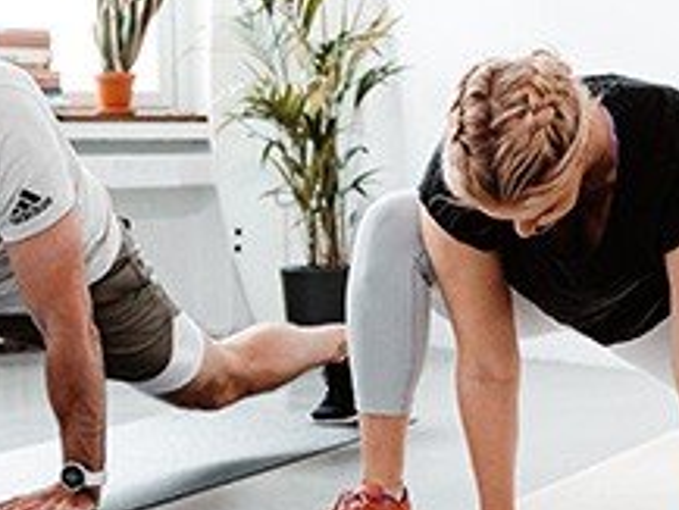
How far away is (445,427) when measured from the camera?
12.6ft

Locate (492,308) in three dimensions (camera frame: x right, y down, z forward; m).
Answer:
(0.21, 0.07, 2.40)

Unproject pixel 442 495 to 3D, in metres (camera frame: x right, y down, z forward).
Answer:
(0.18, 0.43, 3.10)

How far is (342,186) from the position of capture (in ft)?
18.6

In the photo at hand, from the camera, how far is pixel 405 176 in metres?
5.53

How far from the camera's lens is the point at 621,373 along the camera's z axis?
15.6ft

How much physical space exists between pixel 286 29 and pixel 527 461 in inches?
98.7

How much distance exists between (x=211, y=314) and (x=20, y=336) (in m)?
2.78

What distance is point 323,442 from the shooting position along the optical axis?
12.0 ft

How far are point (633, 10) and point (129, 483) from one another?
2.25 metres

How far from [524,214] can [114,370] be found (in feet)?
4.44

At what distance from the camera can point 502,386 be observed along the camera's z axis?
2.38 metres

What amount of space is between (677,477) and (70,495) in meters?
1.10

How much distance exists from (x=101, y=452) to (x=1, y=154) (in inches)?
20.3

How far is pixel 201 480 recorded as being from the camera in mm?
3256

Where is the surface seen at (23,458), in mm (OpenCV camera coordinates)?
(-633, 408, 3539)

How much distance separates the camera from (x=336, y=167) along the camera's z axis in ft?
16.9

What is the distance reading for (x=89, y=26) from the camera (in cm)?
601
